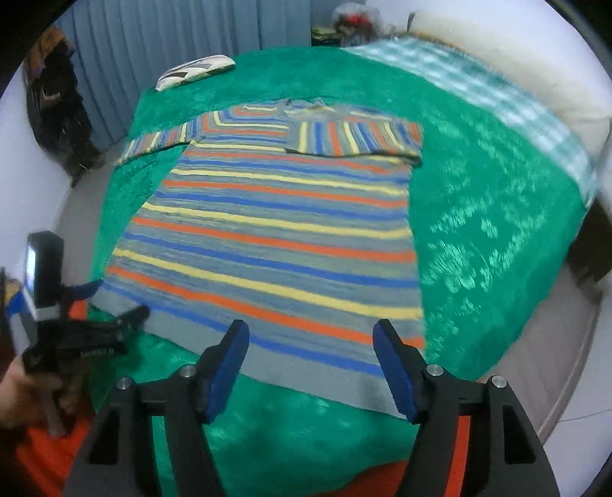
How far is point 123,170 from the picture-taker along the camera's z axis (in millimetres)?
344

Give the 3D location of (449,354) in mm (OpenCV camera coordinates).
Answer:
(119, 78, 168)

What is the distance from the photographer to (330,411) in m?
0.15

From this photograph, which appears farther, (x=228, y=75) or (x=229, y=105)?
(x=228, y=75)

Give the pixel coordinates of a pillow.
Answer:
(196, 71)

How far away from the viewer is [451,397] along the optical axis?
5.6 centimetres

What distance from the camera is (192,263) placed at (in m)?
0.22

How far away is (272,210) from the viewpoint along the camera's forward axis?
0.26 metres

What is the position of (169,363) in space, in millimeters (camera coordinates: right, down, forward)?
(-119, 84, 163)

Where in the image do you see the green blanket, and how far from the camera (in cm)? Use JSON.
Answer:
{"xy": [490, 237], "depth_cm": 23.5}

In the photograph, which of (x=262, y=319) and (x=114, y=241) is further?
(x=114, y=241)

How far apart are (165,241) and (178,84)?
1.02 meters

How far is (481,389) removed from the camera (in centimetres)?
6.0

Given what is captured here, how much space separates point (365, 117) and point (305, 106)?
12.9cm

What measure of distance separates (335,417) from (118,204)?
41.2cm

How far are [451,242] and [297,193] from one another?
7.30 inches

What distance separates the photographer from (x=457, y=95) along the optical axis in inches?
26.44

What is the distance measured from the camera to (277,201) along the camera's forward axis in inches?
10.37
